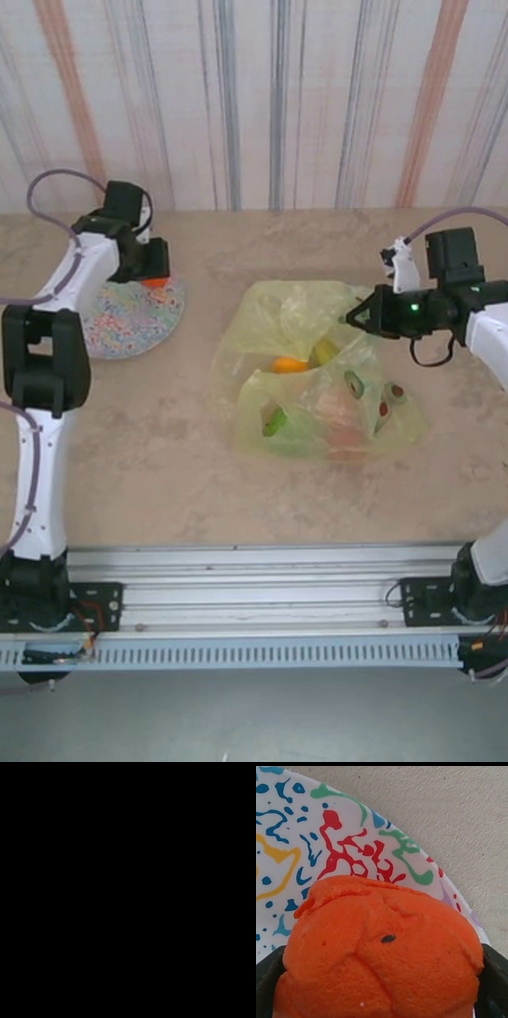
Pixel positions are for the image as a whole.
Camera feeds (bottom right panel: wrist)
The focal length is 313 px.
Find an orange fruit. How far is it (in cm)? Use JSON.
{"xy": [382, 962], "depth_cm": 6.8}
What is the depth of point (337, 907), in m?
0.078
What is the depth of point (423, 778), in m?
0.136
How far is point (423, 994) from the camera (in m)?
0.067
